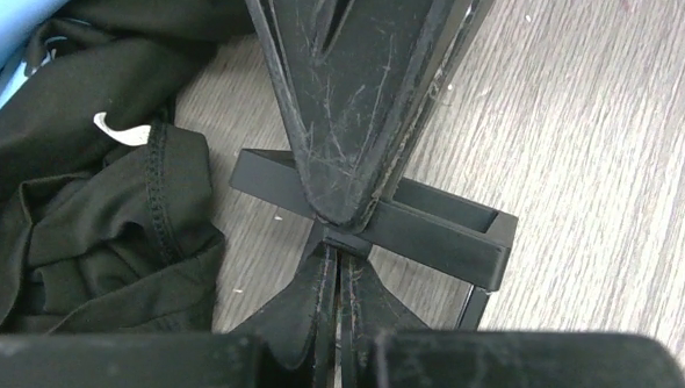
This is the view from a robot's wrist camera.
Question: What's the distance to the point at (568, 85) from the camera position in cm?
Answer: about 21.7 centimetres

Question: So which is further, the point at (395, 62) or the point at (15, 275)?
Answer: the point at (15, 275)

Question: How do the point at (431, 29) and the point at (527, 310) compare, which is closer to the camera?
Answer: the point at (431, 29)

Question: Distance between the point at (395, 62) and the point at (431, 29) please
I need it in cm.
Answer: about 1.0 centimetres

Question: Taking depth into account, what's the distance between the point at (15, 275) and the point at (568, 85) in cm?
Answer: about 23.7 centimetres

